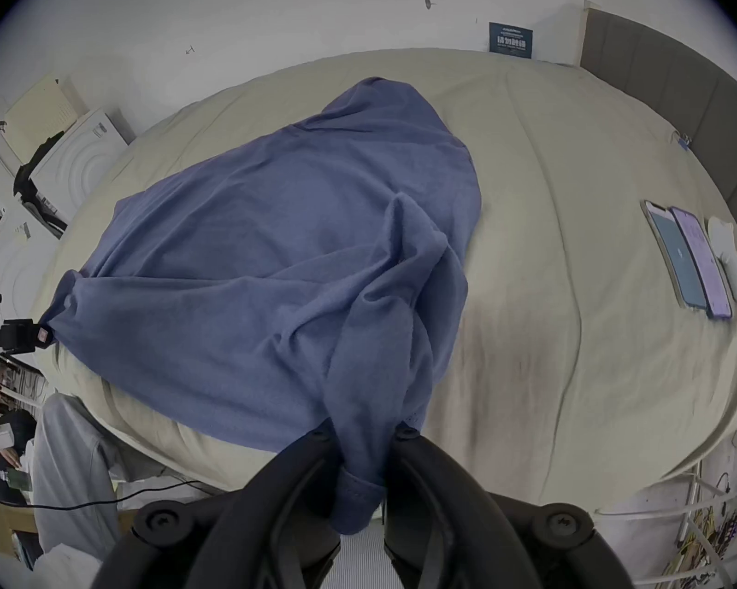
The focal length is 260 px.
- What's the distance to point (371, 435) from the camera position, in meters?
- Around 0.092 meters
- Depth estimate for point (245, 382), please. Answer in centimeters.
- Around 16.0 centimeters
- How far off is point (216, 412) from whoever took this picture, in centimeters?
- Around 15.5 centimeters
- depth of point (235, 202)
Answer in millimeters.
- Around 248 millimeters
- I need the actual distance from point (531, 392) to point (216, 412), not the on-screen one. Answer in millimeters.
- Around 216 millimeters
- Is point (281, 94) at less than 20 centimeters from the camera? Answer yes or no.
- No
